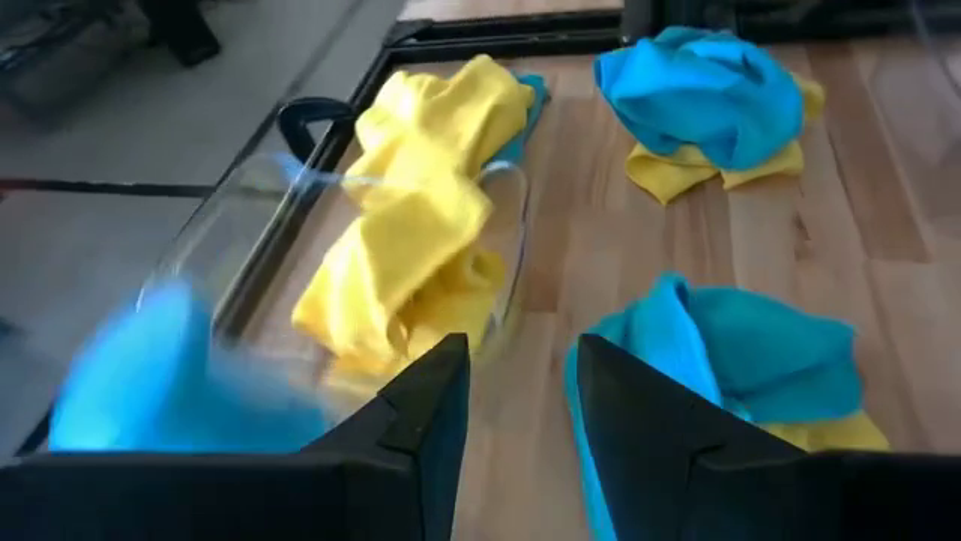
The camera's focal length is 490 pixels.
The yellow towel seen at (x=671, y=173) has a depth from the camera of 44.5 centimeters.
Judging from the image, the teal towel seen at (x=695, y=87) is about 17.5 centimeters long.
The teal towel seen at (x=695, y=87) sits 40.8 centimeters from the camera.
